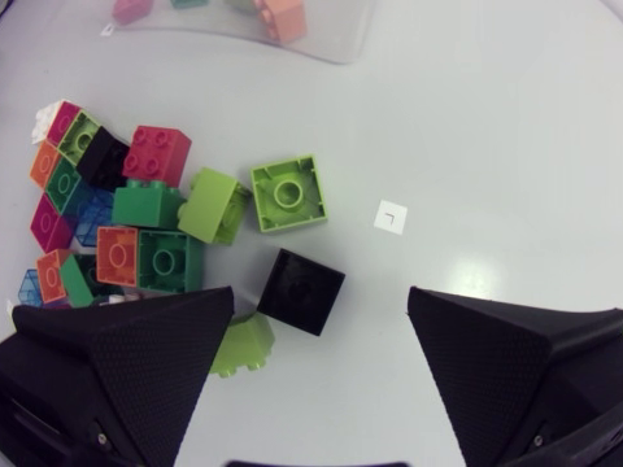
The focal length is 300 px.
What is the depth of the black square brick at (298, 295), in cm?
13.9
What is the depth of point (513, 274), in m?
0.152
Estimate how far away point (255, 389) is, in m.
0.145
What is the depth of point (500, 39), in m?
0.171
